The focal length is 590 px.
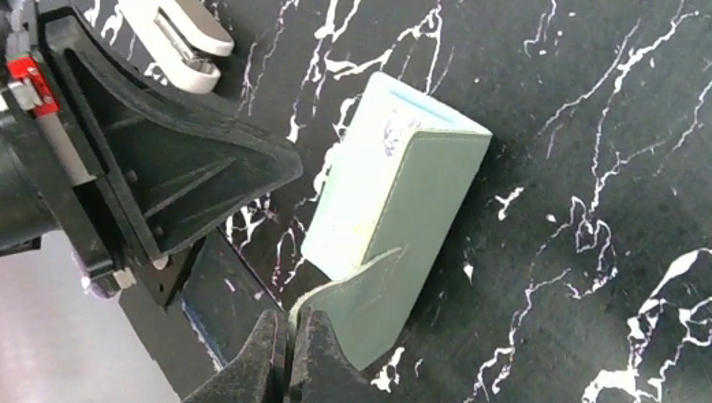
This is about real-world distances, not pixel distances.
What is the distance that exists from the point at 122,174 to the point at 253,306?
15.5 cm

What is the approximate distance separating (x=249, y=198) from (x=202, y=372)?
0.549 feet

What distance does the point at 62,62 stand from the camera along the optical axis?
195mm

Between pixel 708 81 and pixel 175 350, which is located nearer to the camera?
pixel 708 81

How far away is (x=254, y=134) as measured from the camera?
0.27 metres

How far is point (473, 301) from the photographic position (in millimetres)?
260

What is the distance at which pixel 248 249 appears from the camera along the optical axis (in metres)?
0.36

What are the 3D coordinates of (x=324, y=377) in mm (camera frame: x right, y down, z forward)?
(-5, 29, 95)

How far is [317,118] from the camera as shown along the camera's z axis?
12.70 inches

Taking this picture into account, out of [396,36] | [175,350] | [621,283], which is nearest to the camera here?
[621,283]

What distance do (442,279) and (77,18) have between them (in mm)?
182

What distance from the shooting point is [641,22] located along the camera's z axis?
22.2 centimetres

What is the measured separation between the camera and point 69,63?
0.649 ft

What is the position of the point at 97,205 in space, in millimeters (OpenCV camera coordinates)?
(-101, 2, 227)

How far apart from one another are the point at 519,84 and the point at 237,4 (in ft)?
0.64

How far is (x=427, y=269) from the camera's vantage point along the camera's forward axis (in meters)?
0.27

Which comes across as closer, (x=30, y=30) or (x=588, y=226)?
(x=30, y=30)

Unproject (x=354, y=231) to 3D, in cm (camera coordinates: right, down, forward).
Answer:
(-0.1, 1.3, 24.1)

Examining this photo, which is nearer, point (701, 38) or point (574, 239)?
point (701, 38)

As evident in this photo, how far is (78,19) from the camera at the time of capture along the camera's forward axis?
21.5 cm

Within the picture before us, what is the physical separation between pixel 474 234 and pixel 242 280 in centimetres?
16.3

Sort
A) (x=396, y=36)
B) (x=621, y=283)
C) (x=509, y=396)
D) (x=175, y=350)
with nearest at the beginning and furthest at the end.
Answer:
(x=621, y=283), (x=509, y=396), (x=396, y=36), (x=175, y=350)
